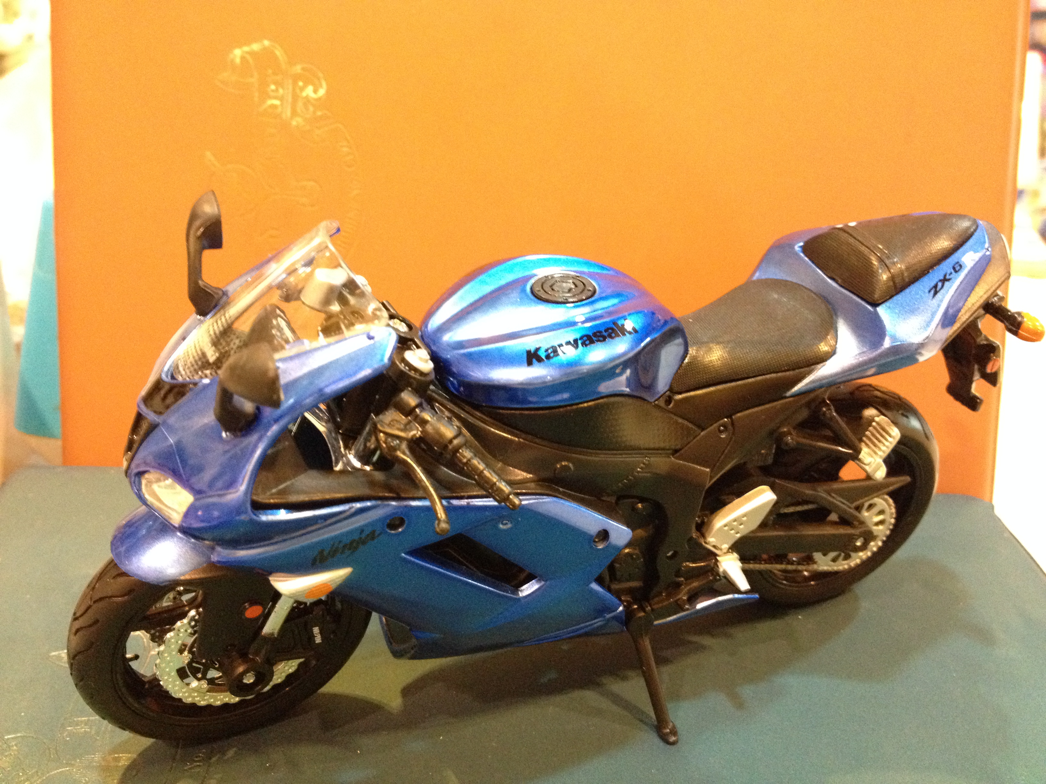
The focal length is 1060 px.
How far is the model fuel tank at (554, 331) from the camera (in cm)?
17.0
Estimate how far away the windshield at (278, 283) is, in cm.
15.0
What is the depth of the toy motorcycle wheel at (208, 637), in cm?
17.6
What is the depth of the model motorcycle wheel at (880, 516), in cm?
21.5
